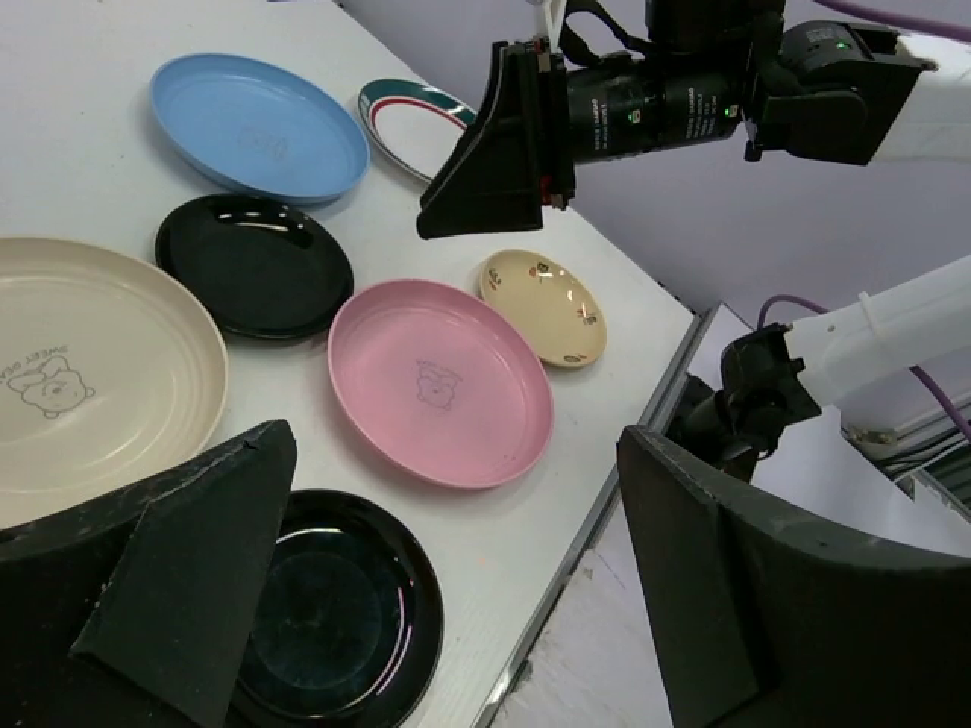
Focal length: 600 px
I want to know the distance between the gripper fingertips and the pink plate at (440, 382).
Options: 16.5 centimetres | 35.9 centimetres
35.9 centimetres

